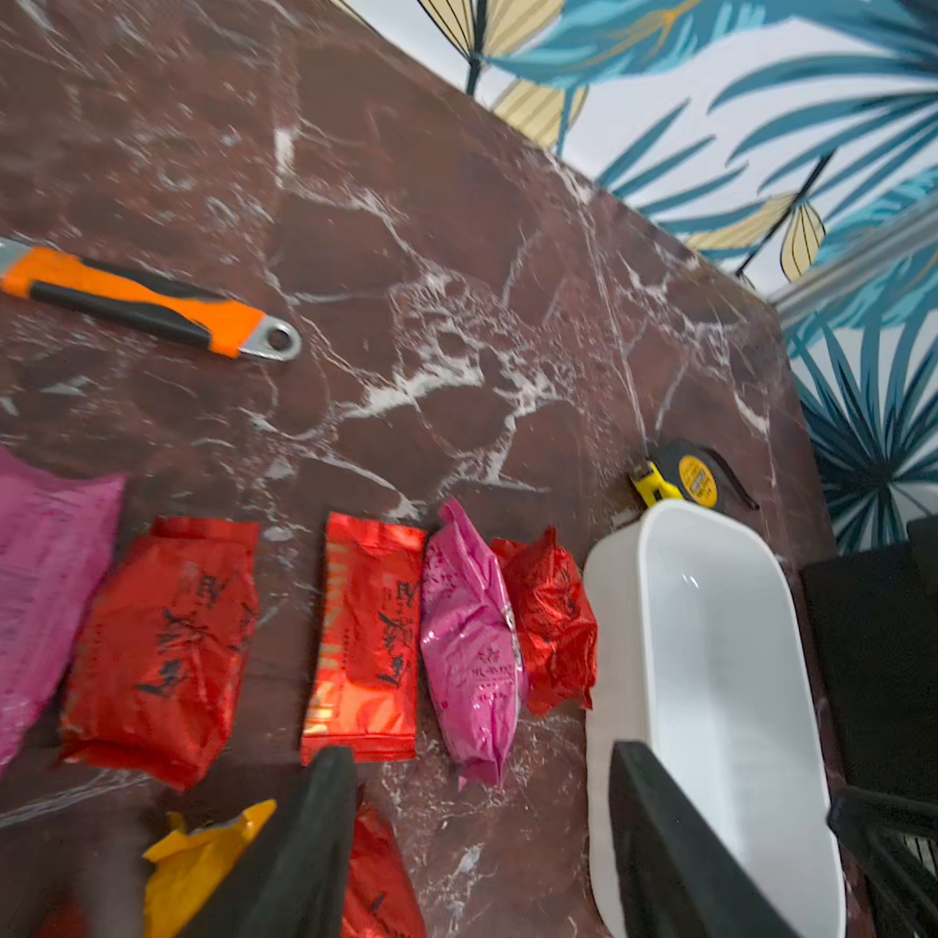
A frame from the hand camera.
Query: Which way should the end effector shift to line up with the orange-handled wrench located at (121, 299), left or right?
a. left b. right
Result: a
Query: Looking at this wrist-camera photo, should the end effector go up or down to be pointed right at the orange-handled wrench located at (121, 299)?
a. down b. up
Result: b
